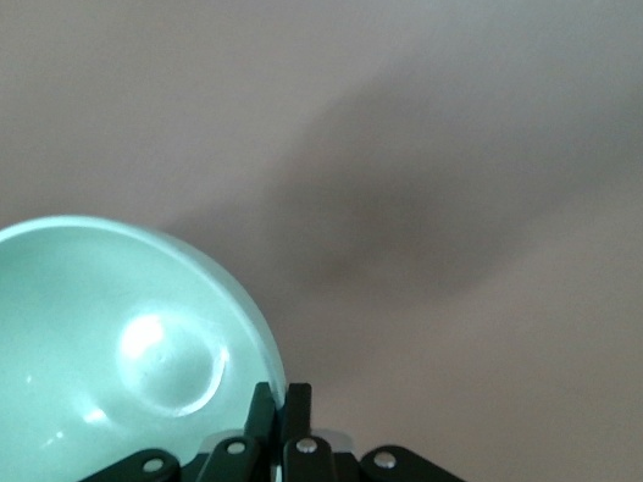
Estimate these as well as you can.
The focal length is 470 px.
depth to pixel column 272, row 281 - 29.2 centimeters
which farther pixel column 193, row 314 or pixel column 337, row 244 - pixel column 337, row 244
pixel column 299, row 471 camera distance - 10.6 centimeters
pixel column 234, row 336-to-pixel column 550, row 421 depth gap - 9.4 centimeters
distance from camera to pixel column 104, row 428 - 20.5 centimeters
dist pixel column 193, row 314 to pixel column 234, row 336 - 2.1 centimeters
